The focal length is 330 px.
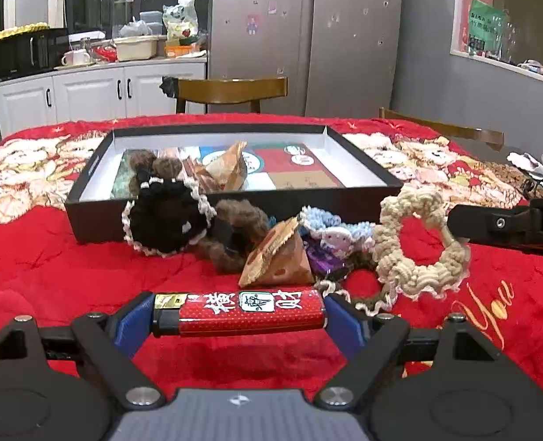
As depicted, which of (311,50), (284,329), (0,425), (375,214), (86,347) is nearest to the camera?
(0,425)

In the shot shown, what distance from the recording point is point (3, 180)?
0.344 meters

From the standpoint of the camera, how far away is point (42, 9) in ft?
4.872

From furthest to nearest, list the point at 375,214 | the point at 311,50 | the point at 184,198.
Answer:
1. the point at 311,50
2. the point at 375,214
3. the point at 184,198

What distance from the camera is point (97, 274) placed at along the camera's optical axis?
0.231 meters

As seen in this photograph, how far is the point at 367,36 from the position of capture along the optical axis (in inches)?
54.32

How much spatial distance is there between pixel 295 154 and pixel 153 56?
1671 mm

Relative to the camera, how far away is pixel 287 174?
403 millimetres

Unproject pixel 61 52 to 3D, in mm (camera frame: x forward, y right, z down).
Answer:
(1544, -1278, -1065)

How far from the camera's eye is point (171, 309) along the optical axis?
13.0cm

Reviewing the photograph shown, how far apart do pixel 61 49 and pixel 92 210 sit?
202.4 cm

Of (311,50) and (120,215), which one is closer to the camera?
(120,215)

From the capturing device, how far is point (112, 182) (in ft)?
1.136

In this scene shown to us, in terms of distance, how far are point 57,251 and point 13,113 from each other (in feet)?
6.499

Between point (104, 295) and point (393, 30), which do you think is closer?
point (104, 295)

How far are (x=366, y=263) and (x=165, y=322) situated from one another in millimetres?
185

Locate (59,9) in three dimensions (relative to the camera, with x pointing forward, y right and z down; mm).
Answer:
(1541, -1399, -1462)

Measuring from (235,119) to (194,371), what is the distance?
0.536m

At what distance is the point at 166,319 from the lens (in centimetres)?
12.7

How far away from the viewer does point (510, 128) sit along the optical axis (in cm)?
93.8

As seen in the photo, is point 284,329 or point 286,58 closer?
point 284,329

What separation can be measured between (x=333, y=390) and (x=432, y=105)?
1596 mm

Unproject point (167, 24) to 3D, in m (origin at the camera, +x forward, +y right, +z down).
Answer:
(1.688, -0.609, -1.210)
